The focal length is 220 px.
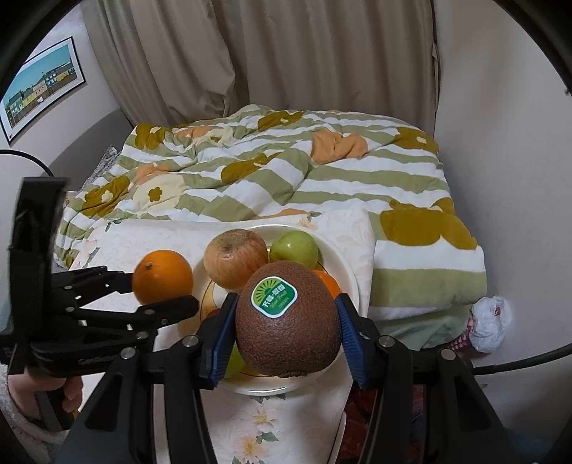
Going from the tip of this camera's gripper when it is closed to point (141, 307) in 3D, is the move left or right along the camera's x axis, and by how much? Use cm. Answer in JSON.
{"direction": "left", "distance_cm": 10.0}

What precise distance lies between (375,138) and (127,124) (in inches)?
69.74

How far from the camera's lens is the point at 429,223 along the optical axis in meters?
0.38

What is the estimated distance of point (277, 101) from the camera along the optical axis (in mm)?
1152

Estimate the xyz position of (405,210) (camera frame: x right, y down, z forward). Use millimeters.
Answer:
(266, -75, 437)

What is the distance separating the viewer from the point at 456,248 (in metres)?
0.33

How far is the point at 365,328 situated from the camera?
3.31 inches

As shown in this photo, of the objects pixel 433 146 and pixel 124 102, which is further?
pixel 124 102

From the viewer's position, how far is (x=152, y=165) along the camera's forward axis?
0.87 metres

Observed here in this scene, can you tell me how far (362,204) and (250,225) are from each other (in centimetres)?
29.2

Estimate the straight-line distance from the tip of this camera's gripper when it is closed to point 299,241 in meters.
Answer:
0.11

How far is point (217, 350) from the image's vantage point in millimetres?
72

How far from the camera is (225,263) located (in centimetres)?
21.3

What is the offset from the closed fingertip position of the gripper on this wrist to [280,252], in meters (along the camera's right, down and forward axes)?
(-0.007, -0.028, 0.104)

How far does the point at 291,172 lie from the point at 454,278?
0.53 meters

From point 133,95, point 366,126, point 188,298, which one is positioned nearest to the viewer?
point 188,298

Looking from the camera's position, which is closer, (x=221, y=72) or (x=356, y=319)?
(x=356, y=319)

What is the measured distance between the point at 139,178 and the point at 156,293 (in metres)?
0.99

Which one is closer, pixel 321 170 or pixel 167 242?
pixel 167 242

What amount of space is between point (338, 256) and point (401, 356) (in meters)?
0.17

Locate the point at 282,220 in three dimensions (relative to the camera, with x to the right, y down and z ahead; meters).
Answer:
(-0.007, -0.037, 0.340)

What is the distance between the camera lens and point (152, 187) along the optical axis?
75.8 centimetres

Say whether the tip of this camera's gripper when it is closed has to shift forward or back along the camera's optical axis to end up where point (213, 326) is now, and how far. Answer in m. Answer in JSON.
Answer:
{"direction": "back", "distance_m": 0.043}

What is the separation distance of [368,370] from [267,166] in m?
0.65

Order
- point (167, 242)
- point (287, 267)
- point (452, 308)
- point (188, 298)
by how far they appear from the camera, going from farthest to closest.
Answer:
point (452, 308) > point (167, 242) > point (188, 298) > point (287, 267)

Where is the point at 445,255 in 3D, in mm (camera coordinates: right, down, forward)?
(296, 21, 331)

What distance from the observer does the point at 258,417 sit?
17.1cm
